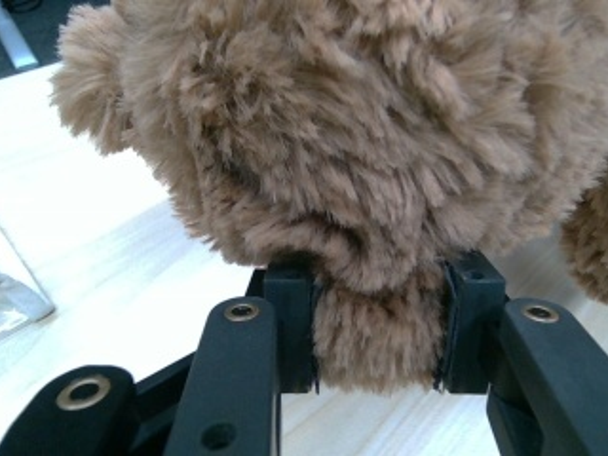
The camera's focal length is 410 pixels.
### What depth would a depth sensor at the camera report for the spot at pixel (548,329) (cm)? Answer in JSON.
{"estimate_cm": 6.4}

### Depth reading at the spot at pixel (599,61) (cm)? Answer in JSON.
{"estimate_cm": 7.6}

### What's the distance from my viewpoint to the spot at pixel (259,287) (cm)? Answer in JSON.
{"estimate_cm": 8.9}

### Depth of the spot at pixel (352,113) from the viewer (cm)? Answer in JSON.
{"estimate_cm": 7.0}

### dist the spot at pixel (259,287) to the spot at pixel (413,323) (cm)? Answer in JSON.
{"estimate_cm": 3.3}

